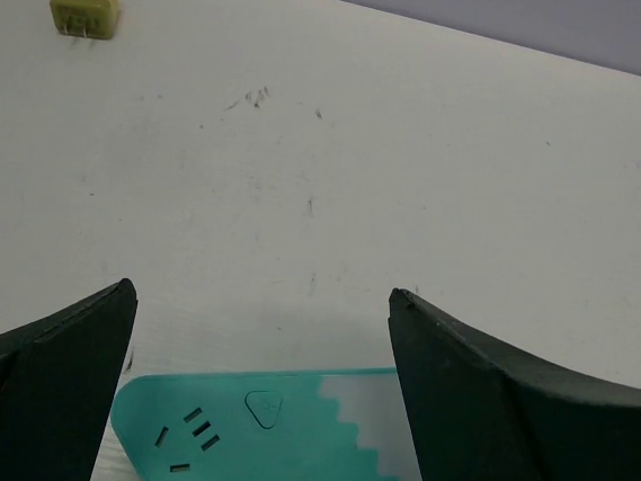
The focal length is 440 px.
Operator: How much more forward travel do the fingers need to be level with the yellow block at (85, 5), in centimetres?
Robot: approx. 25.8 cm
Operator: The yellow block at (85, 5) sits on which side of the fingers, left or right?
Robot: left
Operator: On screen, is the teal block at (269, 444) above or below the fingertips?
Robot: below
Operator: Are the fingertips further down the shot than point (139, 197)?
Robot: yes
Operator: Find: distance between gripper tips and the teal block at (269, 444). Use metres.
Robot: approx. 0.065 m
